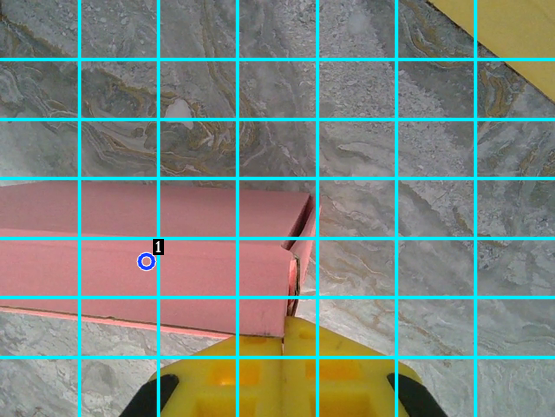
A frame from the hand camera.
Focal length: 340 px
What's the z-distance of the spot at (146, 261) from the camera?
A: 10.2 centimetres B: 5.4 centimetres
A
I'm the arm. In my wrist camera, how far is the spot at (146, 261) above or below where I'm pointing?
up by 1.4 centimetres
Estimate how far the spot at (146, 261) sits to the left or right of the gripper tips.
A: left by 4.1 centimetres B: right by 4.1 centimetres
A
